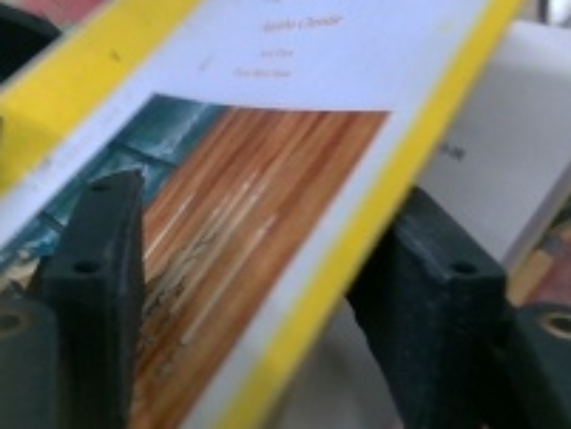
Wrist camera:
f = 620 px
(1) Measure the point at (174, 151) to the point at (472, 305), straight line.
A: 7.5cm B: 4.5cm
Solution: A
(2) How much farther than the point at (359, 7) is the yellow cover seen at (188, 26) from the camera?
A: 3.5cm B: 5.1cm
Solution: A
(3) Check whether the distance from the camera to the point at (393, 313) exceeds 10cm.
A: No B: Yes
Solution: A
(4) Please compare the point at (174, 151) and the point at (563, 333) and say which is nearer to the camera.
A: the point at (174, 151) B: the point at (563, 333)
Solution: B
(5) Which is nearer to us in this shot, the point at (433, 296) or the point at (166, 100)?
A: the point at (433, 296) B: the point at (166, 100)
Solution: A
(6) Check: the point at (472, 305) nearer than 20cm to camera?
A: Yes B: No
Solution: A
